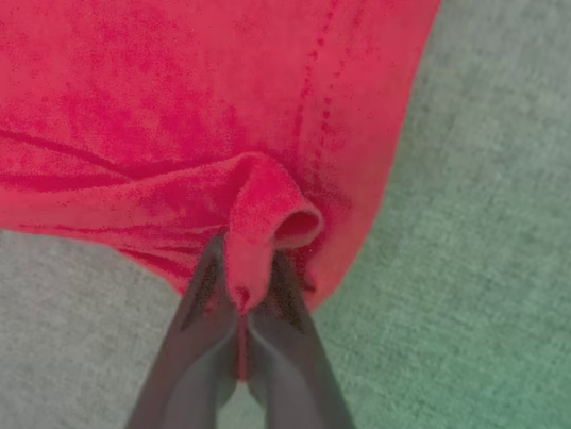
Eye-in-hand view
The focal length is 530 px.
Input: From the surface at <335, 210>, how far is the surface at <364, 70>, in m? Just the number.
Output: 0.025
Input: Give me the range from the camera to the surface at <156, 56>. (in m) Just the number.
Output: 0.094
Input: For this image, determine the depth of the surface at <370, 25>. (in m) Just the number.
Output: 0.086
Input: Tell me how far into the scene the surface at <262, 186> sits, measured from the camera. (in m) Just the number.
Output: 0.089
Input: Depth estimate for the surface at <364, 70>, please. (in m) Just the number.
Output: 0.088
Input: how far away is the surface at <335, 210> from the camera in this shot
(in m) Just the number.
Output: 0.095
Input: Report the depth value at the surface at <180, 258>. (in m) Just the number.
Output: 0.102
